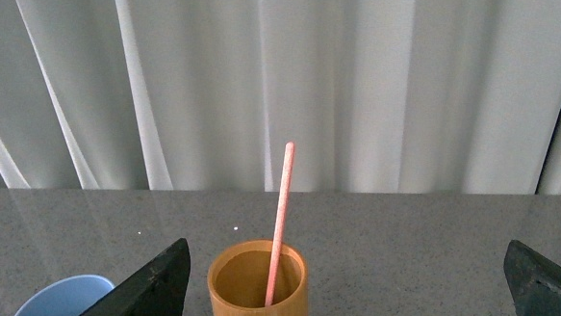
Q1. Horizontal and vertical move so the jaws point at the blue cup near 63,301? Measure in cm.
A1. left by 23.0 and down by 20.9

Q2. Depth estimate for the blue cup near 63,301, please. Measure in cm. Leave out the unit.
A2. 34.2

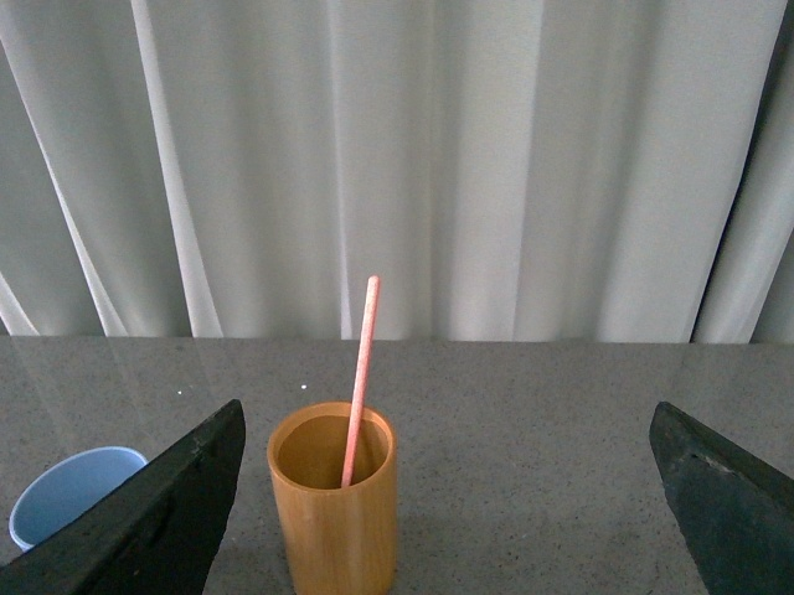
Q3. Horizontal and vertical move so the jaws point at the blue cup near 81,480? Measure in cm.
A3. left by 23.0 and down by 21.0

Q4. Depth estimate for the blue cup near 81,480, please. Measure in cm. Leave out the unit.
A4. 34.3

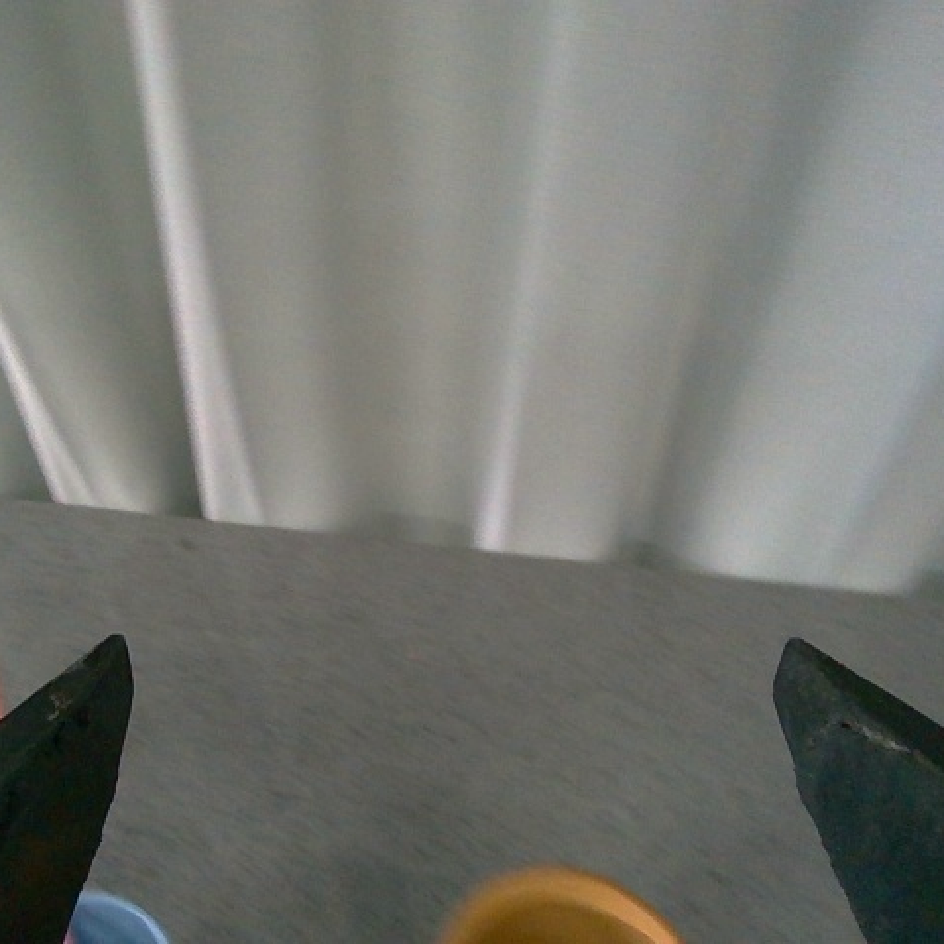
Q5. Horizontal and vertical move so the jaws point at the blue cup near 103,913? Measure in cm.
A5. left by 10.4 and down by 20.3

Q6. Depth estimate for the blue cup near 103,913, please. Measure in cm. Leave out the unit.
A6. 27.8

